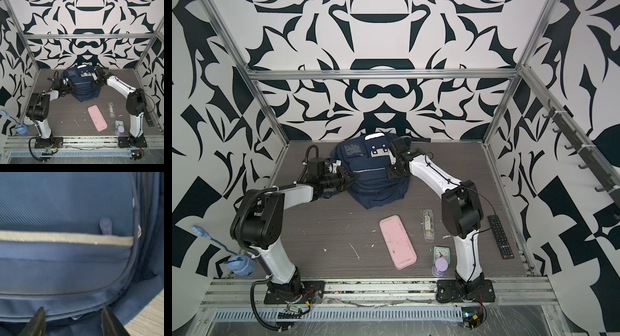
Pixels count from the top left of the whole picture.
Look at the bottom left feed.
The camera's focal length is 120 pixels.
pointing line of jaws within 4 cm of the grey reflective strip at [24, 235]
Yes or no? no
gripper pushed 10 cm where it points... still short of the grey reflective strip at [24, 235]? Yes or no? no
